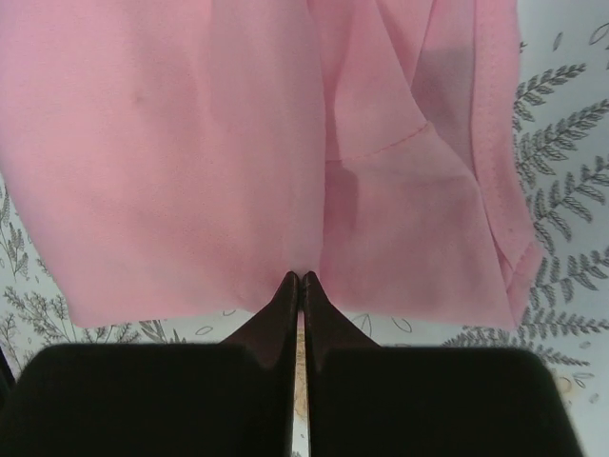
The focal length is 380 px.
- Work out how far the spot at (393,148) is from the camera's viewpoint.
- 14.4 cm
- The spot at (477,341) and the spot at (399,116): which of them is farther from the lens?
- the spot at (477,341)
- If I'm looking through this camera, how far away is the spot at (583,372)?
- 16.4 cm
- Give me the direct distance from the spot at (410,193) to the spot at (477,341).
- 7.9 cm
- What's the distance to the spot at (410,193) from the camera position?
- 15.1 cm
